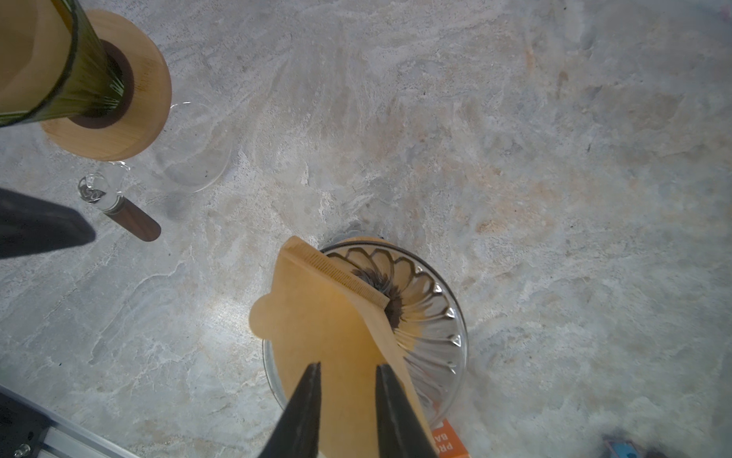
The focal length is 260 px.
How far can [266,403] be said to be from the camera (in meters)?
0.31

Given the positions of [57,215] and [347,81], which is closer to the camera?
[57,215]

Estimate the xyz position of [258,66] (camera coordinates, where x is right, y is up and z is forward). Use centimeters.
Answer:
(-12.8, 17.9, 30.2)

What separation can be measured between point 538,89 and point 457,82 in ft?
0.30

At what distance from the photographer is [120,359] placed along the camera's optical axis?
305 millimetres

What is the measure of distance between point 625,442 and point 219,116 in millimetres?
596

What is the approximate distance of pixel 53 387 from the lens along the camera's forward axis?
30.3cm

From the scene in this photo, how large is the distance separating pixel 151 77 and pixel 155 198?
16.9 centimetres

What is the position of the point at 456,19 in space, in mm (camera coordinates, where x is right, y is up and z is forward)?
(103, 225, 310)

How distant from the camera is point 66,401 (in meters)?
0.30

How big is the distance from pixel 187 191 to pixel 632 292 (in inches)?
21.01

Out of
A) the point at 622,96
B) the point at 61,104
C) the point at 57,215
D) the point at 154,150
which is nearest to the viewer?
the point at 57,215

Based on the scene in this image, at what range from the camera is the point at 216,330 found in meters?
0.31

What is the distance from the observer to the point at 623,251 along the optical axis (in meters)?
0.33

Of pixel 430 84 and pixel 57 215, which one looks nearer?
pixel 57 215

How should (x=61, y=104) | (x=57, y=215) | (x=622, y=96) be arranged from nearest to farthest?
(x=57, y=215) < (x=61, y=104) < (x=622, y=96)

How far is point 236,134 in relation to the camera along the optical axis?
0.30 m

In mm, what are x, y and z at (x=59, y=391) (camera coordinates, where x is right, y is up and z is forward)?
(-383, -190, 303)

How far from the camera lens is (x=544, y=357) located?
12.88 inches

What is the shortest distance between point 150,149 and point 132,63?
150mm

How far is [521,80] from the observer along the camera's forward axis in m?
0.32

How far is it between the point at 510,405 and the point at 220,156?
1.451ft

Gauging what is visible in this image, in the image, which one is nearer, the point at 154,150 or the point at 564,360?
the point at 154,150
